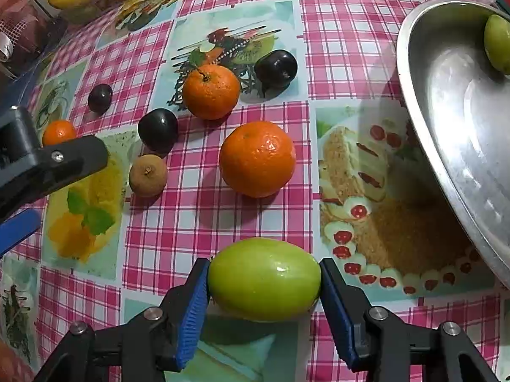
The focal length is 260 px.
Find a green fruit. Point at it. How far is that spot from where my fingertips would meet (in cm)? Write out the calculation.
Where the fingertips would meet: at (264, 269), depth ≈ 12.9 cm
Green fruit: at (265, 278), depth ≈ 10.0 cm
Forward = object depth − fingertip depth = 10.0 − 12.9 = -2.9 cm
Right of the fingertips ≈ 0.0 cm
Down from the fingertips ≈ -0.4 cm
Distance = √(forward² + right² + down²) = √((-2.9)² + 0.0² + (-0.4)²) = 2.9 cm
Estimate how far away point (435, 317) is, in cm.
10.9
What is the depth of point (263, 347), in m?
0.124
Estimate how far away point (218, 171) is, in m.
0.157
